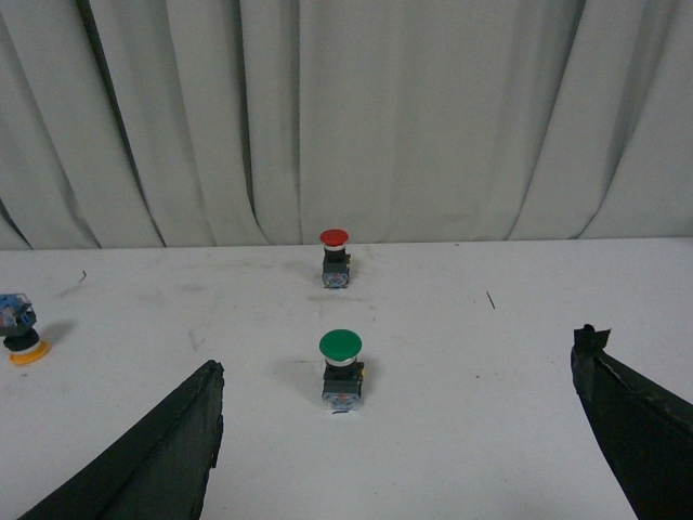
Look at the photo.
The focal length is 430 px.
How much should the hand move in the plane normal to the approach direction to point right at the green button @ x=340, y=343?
Shift 1.5 cm left and 18.7 cm down.
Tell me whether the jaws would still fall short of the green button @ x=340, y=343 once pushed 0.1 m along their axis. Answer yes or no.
yes
